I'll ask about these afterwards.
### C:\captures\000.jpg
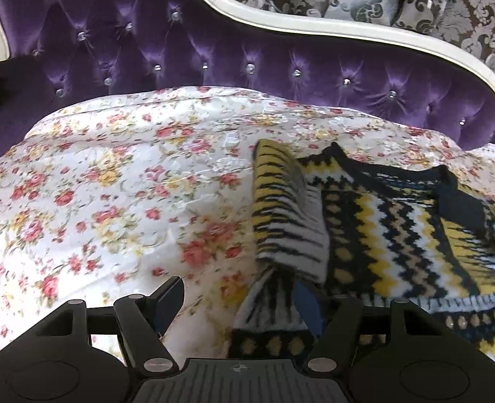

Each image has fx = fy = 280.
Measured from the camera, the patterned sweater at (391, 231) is 21.9 cm away.
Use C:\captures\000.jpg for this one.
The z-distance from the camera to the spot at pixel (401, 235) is 21.6 cm.
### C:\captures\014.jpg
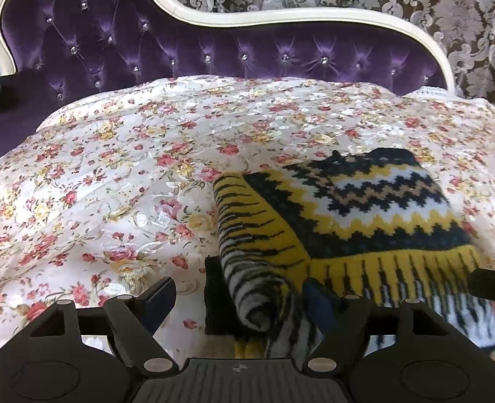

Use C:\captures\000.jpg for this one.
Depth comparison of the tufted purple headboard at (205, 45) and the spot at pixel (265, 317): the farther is the tufted purple headboard at (205, 45).
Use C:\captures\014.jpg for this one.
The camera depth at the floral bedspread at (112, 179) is 31.3 cm.
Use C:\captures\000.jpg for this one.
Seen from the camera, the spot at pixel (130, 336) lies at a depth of 6.8 cm.
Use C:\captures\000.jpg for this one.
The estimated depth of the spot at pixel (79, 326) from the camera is 6.8 cm.
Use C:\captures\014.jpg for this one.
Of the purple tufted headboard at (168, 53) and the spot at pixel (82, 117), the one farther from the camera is the purple tufted headboard at (168, 53).
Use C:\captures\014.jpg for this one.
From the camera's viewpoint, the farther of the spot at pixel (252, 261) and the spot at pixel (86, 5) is the spot at pixel (86, 5).
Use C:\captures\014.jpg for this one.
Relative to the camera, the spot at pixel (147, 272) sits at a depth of 19.7 cm.
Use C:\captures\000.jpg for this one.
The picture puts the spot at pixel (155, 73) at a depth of 50.1 cm.
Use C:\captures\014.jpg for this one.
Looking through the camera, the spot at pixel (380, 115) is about 44.0 cm away.
